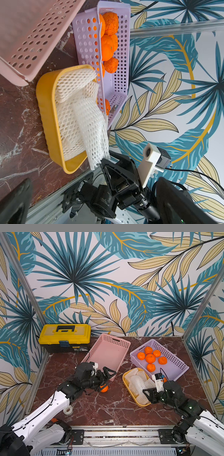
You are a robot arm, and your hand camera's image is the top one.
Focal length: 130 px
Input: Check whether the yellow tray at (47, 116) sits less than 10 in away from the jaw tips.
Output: Yes.
